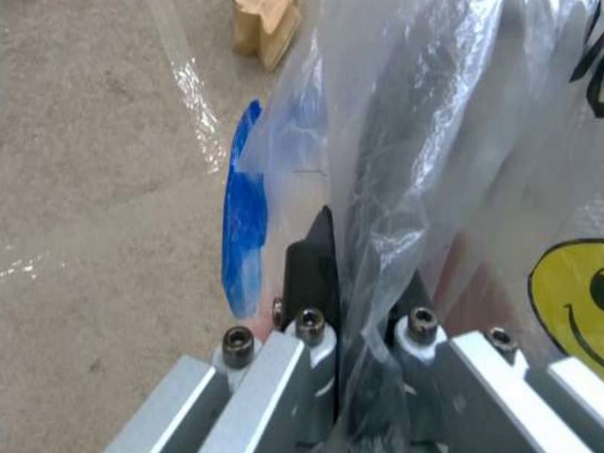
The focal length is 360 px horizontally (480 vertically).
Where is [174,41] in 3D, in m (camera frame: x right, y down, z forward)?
(-0.215, -0.235, 0.615)

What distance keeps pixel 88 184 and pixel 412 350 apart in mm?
518

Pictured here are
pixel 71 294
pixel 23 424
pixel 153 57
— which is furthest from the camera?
pixel 153 57

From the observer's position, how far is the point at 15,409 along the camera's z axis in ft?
1.27

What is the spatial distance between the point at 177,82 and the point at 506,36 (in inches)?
21.97

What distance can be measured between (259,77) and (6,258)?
41.9 centimetres

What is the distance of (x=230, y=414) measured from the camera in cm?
6.7

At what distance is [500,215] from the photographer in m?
0.17

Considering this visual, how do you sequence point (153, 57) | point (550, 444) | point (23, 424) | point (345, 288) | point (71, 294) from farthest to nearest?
point (153, 57) > point (71, 294) > point (23, 424) > point (345, 288) > point (550, 444)

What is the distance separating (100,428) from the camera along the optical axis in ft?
1.33

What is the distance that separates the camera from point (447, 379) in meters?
0.08

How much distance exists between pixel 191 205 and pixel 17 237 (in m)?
0.21

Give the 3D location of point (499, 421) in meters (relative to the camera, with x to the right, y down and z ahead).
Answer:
(0.038, 0.028, 0.067)

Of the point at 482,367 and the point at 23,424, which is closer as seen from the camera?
the point at 482,367

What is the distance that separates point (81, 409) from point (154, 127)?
1.007 feet

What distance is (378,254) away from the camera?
10.3 centimetres

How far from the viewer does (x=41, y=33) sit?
0.55 metres

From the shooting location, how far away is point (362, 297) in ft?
0.33

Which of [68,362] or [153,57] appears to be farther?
[153,57]

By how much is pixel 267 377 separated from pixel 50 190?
0.52 m

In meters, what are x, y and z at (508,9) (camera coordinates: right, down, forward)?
(0.068, -0.053, 0.116)

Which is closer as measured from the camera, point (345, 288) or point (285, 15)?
point (345, 288)

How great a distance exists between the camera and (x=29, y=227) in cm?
45.2
